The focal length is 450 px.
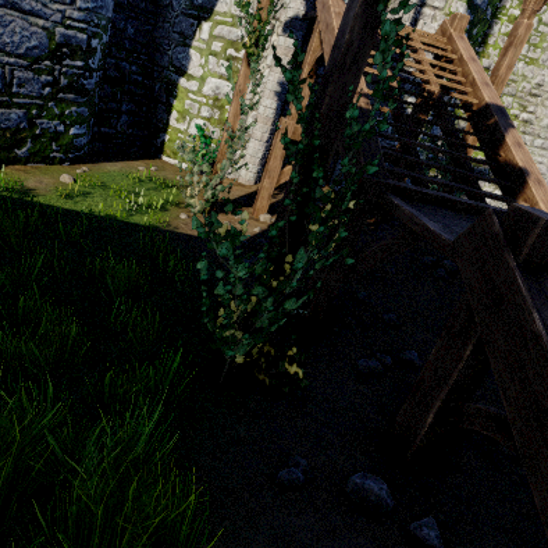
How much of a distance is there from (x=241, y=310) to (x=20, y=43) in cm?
814

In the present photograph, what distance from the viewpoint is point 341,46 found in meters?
3.92

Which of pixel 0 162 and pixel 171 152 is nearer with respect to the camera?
pixel 0 162

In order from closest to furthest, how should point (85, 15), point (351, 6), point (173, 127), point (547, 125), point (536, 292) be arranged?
point (536, 292)
point (351, 6)
point (85, 15)
point (173, 127)
point (547, 125)

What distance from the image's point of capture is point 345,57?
3.91m

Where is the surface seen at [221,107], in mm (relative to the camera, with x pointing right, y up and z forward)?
(-1650, 5086, 13015)

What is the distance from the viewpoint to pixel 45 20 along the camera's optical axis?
857cm

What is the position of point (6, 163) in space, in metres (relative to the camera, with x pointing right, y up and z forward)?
(-6.24, 2.57, 9.41)

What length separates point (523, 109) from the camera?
58.8 ft

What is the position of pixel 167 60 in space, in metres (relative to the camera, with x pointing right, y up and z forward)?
(-3.41, 6.77, 13.18)

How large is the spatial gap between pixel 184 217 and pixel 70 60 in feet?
15.0

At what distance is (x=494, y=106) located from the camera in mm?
8698

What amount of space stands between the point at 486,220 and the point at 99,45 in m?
10.4

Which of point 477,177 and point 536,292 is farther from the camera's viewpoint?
point 477,177

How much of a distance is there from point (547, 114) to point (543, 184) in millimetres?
12731

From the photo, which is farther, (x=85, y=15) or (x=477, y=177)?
(x=85, y=15)

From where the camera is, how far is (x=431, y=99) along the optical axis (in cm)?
840

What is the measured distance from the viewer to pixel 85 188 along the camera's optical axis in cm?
974

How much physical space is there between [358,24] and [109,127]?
434 inches

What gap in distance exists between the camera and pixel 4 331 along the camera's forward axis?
485cm

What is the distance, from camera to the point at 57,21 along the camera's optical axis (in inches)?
346

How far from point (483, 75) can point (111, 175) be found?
28.8 feet

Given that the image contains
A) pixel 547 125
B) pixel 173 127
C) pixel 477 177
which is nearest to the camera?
pixel 477 177
